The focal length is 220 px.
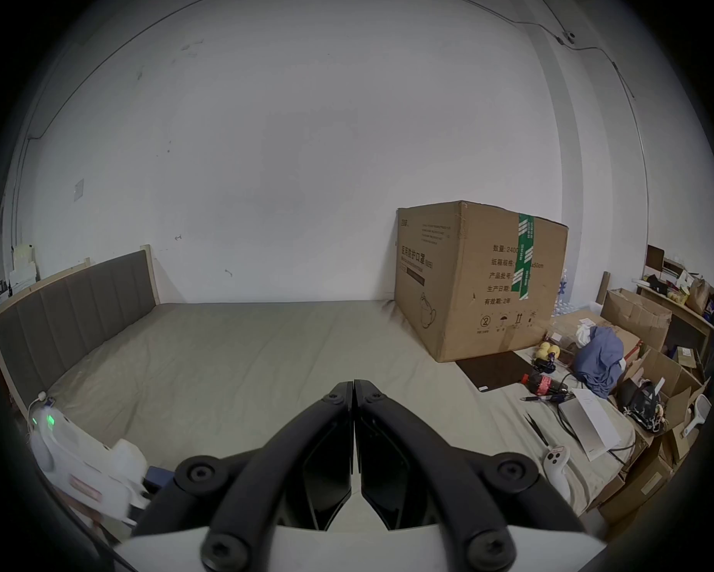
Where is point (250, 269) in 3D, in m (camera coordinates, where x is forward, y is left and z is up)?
(1.085, 0.569, 0.087)

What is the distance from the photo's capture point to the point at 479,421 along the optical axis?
1.314 feet

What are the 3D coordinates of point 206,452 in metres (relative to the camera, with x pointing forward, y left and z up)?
(0.292, 0.311, -0.342)

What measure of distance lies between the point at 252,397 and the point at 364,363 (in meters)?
0.34

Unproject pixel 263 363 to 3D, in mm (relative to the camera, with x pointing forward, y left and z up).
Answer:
(618, 291, -240)

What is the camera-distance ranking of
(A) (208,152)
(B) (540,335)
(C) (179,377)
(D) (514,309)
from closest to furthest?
(C) (179,377) < (D) (514,309) < (B) (540,335) < (A) (208,152)

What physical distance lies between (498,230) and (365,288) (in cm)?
77.0

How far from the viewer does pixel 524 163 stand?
3.461ft

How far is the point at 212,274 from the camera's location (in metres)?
1.06

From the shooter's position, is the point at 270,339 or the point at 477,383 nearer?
the point at 477,383

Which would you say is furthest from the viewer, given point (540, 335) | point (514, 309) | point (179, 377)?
point (540, 335)

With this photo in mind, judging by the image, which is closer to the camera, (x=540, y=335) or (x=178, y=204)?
(x=540, y=335)

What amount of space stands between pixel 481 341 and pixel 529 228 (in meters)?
0.40

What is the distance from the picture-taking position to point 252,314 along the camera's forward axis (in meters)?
0.96

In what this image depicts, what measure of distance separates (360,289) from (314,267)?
0.27m

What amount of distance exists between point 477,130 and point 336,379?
1.49 meters

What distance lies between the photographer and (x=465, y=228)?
528 millimetres

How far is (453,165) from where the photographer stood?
1039 millimetres

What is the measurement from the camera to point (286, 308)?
3.443ft

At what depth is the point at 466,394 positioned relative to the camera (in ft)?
1.63

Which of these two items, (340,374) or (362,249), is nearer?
(340,374)

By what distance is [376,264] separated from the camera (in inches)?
45.69

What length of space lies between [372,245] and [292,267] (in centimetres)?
43.4
